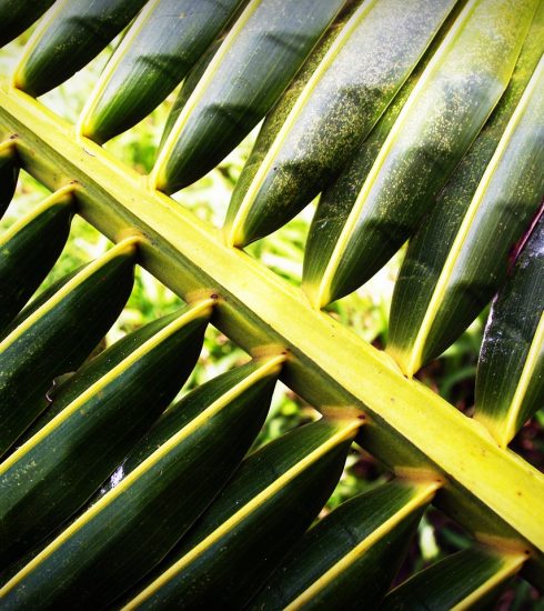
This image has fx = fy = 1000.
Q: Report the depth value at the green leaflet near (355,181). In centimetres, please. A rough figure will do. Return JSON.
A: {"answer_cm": 43}
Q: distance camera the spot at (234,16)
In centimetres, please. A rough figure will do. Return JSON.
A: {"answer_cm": 45}
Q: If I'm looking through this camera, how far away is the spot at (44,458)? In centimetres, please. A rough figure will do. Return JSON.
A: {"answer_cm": 40}
